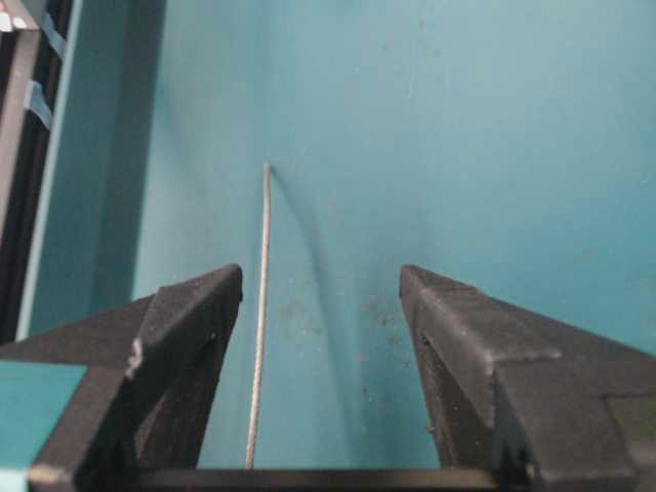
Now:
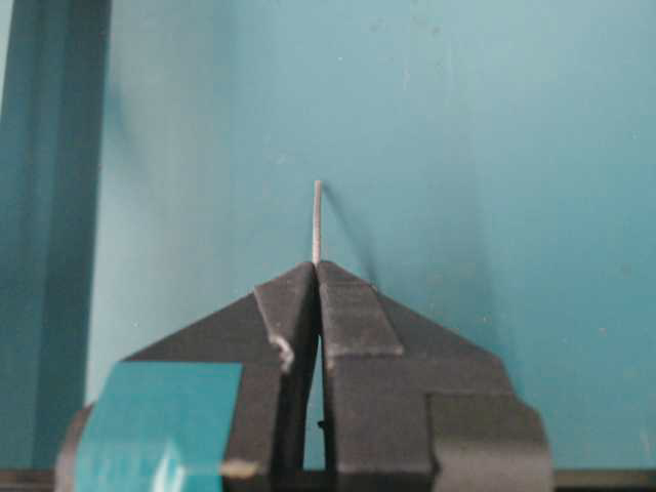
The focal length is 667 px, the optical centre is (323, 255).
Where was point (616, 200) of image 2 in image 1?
[593, 206]
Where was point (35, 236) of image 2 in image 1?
[96, 207]
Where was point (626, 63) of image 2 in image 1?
[607, 93]
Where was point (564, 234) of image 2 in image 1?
[548, 231]
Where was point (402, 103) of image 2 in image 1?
[416, 114]
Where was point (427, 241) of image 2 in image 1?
[433, 231]
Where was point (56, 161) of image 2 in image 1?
[117, 145]
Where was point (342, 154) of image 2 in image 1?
[364, 154]
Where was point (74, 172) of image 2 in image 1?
[132, 155]
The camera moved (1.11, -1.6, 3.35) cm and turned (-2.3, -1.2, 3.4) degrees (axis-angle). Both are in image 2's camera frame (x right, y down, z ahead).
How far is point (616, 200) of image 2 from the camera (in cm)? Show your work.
Same point in image 1: (593, 206)
Lens distortion: small
Without the rotation = (593, 206) rotated by (2.3, 1.2, -3.4) degrees = (606, 162)
Parallax in y = 162 - 200 = -38 px
Pixels from centre = 162 - 255 = -93 px
Depth = (focal length · move down - pixels from centre · move ahead) / parallax = (667 · (-1.6) - (-93) · 3.35) / (-38) = (-1067.2 - (-311.55)) / (-38) = -755.65 / (-38) = 19.9 cm
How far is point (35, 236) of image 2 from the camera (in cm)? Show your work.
Same point in image 1: (96, 207)
Lens distortion: small
Without the rotation = (96, 207) rotated by (2.3, 1.2, -3.4) degrees = (108, 194)
Parallax in x = 108 - 35 = 73 px
Pixels from centre = 108 - 323 = -215 px
Depth = (focal length · move right - pixels from centre · move ahead) / parallax = (667 · 1.11 - (-215) · 3.35) / 73 = (740.37 - (-720.25)) / 73 = 1460.62 / 73 = 20.0 cm
